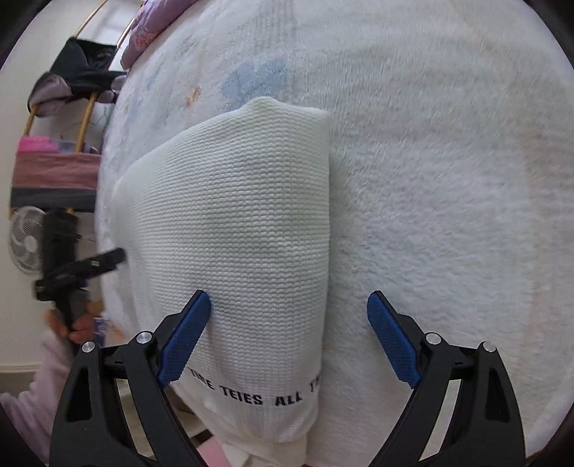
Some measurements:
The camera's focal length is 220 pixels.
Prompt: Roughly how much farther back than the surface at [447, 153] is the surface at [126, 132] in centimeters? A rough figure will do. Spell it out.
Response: thirty-two centimetres

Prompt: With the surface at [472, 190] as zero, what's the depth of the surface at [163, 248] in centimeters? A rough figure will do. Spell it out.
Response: four centimetres

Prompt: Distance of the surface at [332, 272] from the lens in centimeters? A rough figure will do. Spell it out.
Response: sixteen centimetres

